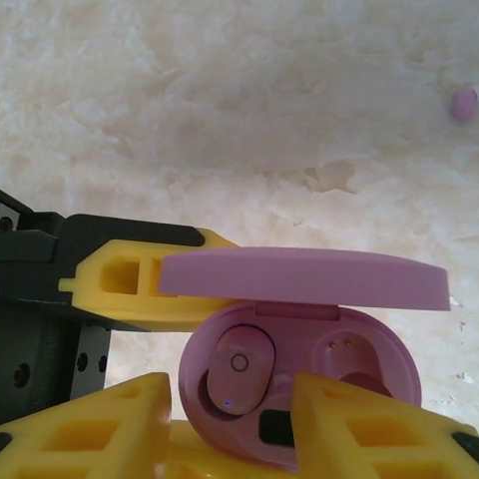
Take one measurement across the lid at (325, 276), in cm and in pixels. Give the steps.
True size: about 5.7 cm
Endpoints: (161, 268), (447, 283)
Apparent size = sqrt((447 - 161)^2 + (283 - 268)^2) = 286 px
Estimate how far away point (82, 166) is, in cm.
41.3
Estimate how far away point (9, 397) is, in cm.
10.6
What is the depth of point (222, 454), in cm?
9.8
